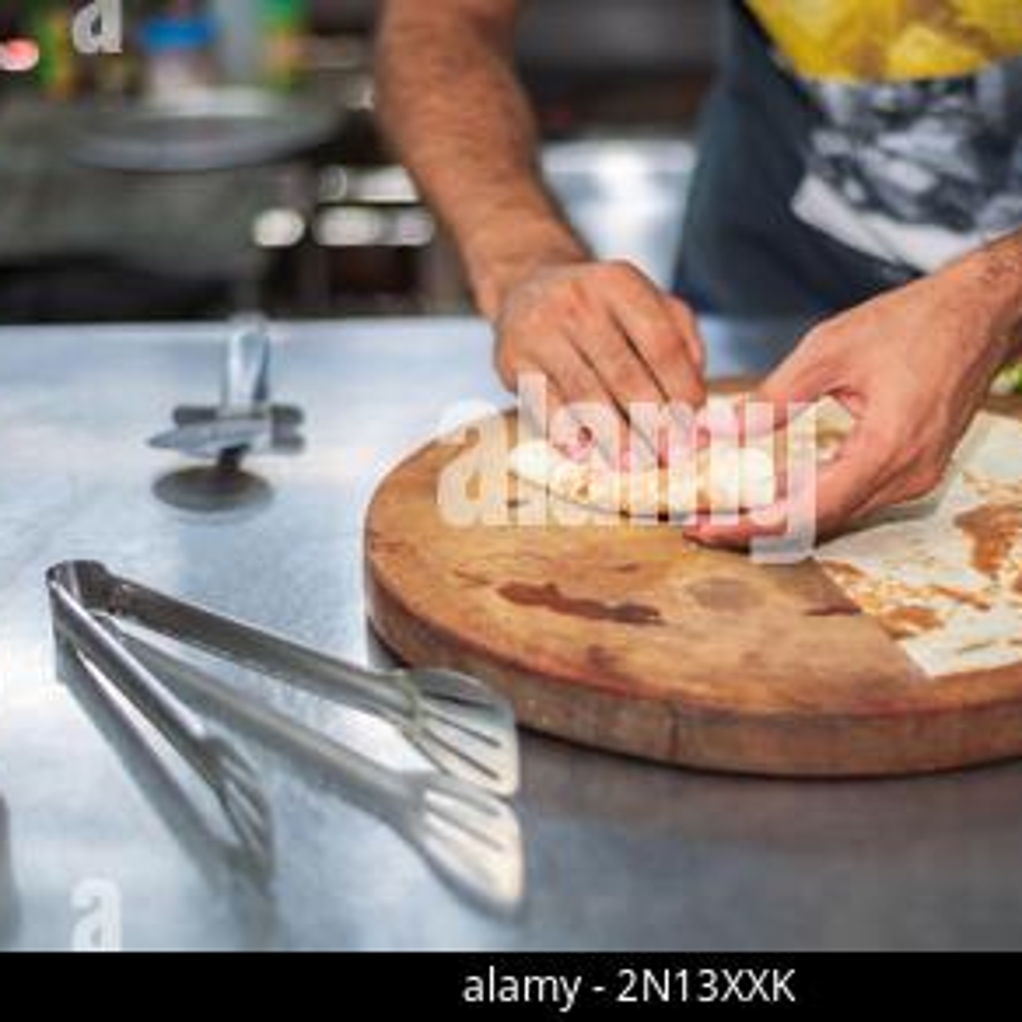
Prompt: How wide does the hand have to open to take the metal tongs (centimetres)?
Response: Roughly 7 centimetres

